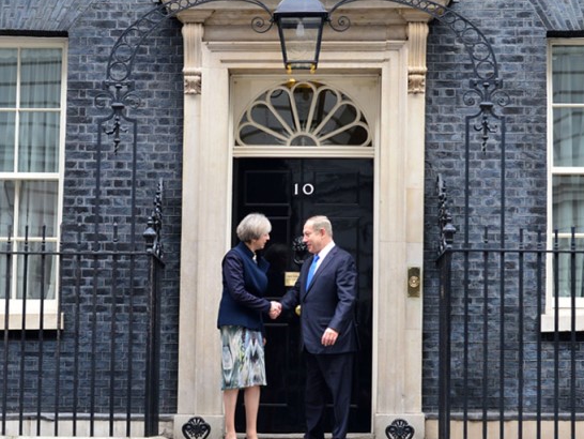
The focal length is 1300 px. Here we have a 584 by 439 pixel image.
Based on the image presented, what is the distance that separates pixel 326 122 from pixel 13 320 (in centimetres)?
305

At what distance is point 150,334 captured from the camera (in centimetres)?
953

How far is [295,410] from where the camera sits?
1074cm

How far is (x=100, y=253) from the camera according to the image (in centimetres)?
946

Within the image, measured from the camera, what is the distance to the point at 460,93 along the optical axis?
1062cm

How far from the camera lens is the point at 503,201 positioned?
32.6ft

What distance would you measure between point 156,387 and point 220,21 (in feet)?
9.82

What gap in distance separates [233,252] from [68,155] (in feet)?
6.24

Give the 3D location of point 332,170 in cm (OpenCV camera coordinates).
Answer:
(33, -40, 1083)

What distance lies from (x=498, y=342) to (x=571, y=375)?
3.44 ft

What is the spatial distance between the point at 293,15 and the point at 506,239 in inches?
102

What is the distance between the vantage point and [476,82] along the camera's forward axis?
33.8 ft

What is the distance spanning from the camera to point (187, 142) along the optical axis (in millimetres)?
10557

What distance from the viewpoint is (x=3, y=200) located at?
10991 mm

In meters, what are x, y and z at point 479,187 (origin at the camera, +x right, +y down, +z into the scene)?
(1.52, -0.26, 10.55)

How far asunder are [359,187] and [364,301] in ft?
3.08

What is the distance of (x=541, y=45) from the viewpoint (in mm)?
10664

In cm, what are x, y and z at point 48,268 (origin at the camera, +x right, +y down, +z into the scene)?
(-203, 41, 1089)
